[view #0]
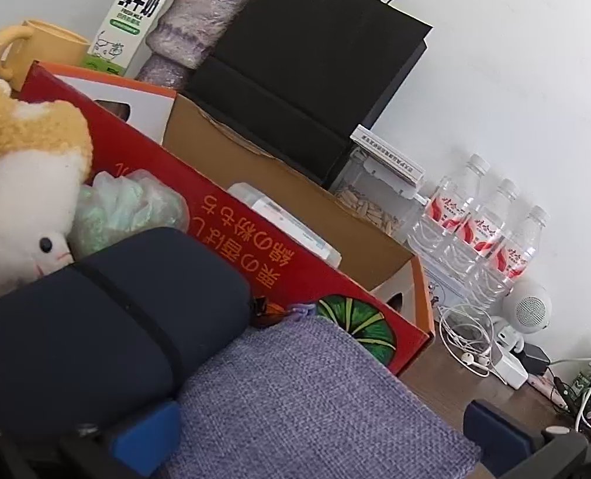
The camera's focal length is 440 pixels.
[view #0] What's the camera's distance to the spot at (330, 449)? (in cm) 12.0 centimeters.
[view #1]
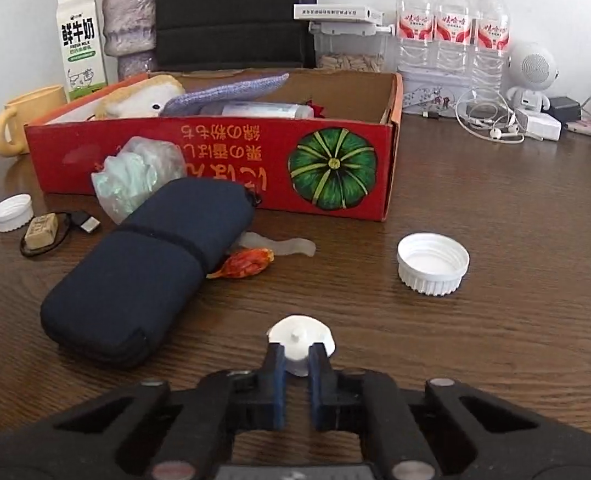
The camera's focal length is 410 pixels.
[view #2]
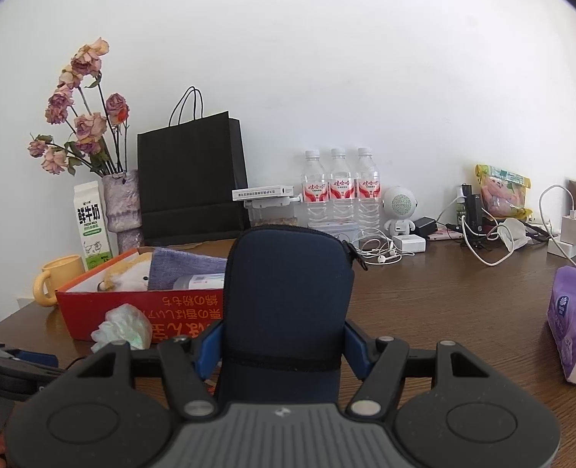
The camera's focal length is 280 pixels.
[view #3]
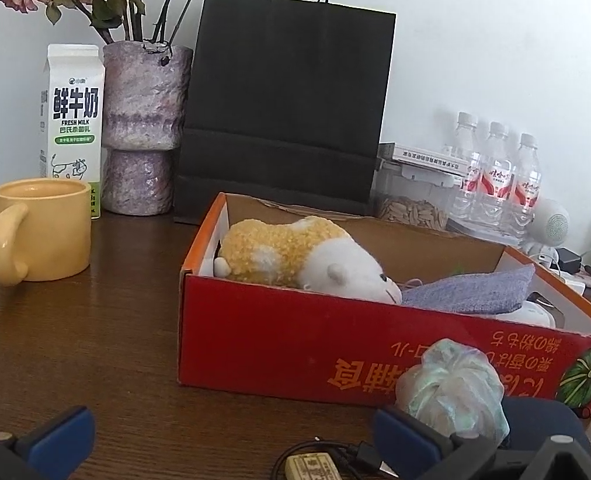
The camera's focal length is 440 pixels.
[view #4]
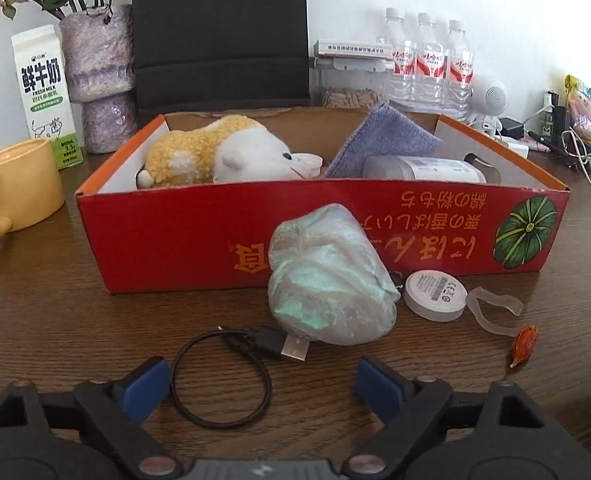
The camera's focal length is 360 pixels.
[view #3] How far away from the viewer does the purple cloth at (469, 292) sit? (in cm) 26.5 centimeters.
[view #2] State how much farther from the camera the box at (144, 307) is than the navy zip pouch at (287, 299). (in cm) 14.1 centimeters.
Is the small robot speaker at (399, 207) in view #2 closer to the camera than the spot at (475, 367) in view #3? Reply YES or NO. NO.
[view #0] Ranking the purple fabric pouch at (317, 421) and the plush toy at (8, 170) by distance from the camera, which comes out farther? The plush toy.
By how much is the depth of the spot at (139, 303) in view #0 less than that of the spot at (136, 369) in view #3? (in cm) 8.7 centimeters.
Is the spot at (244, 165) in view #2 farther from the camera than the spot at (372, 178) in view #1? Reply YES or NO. YES.
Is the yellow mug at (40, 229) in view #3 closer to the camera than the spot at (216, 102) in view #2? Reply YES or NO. YES.
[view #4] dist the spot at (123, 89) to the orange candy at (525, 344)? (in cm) 56.8 centimeters.
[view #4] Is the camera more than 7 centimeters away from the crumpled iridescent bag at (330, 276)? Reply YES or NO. YES.
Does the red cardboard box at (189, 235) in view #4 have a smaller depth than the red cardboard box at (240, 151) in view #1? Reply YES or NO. YES.
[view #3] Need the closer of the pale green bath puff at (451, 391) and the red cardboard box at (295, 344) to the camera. The pale green bath puff.
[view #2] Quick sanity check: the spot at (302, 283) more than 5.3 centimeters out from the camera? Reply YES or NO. YES.
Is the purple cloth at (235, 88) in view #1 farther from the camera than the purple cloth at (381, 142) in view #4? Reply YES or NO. YES.
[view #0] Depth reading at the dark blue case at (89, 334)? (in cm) 13.6 centimeters.
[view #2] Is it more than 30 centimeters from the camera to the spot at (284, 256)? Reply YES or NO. NO.
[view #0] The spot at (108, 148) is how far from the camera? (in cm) 24.7 centimeters.
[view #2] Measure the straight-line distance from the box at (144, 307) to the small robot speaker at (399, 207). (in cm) 56.7 centimeters.
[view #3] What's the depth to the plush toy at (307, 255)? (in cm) 30.8 centimeters.
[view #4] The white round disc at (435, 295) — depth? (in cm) 19.9 centimeters.
